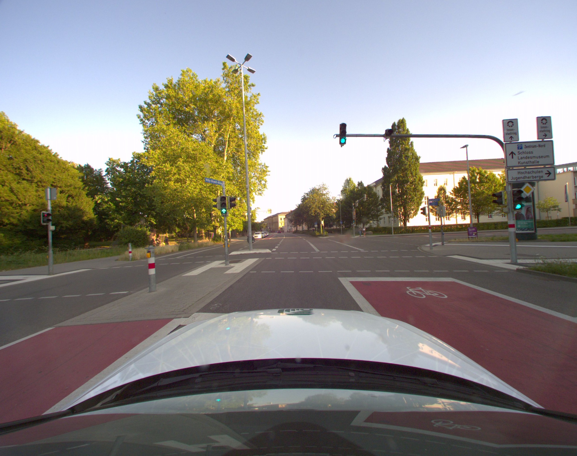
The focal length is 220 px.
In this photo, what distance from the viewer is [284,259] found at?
11318mm

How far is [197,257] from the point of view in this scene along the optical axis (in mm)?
15369

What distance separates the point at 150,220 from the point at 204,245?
21657 mm

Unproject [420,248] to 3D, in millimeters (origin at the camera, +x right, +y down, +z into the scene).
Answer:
(9459, 1593, 15944)

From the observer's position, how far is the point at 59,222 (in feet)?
85.0

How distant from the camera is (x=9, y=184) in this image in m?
24.8

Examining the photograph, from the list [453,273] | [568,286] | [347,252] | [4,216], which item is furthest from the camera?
[4,216]

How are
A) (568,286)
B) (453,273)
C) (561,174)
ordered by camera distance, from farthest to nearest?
1. (561,174)
2. (453,273)
3. (568,286)

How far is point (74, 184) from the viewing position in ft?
92.3

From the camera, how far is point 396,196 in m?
39.4

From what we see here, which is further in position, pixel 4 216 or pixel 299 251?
pixel 4 216

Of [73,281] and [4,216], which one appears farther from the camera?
[4,216]

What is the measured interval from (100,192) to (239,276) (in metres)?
54.0

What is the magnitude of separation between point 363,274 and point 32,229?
1407 inches

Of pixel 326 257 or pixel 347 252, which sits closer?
pixel 326 257

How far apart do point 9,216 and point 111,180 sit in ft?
46.8

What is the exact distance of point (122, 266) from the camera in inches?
512

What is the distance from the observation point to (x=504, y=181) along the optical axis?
8.79m

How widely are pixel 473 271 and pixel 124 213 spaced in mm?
49864

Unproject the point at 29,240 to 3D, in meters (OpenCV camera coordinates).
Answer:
(-31.87, 1.62, 26.17)

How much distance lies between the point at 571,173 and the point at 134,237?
8257 cm

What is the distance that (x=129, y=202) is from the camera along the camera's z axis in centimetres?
4182

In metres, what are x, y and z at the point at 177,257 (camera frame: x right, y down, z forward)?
(-8.46, 2.24, 15.81)
